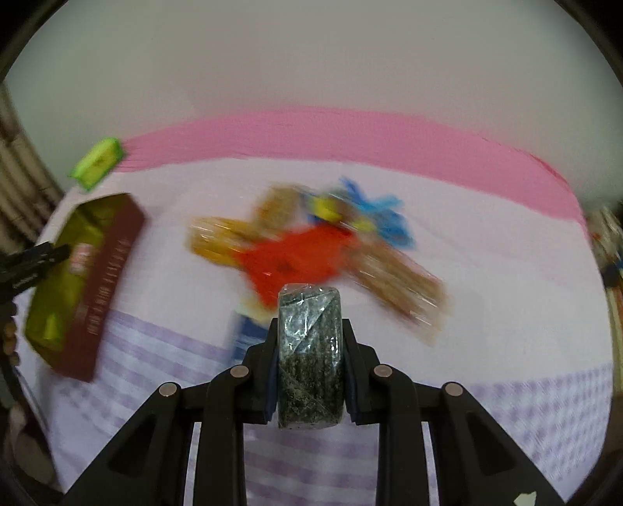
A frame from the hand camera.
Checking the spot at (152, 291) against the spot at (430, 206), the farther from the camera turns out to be the spot at (430, 206).
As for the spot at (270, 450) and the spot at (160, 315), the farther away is the spot at (160, 315).
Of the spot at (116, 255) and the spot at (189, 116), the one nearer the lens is the spot at (116, 255).
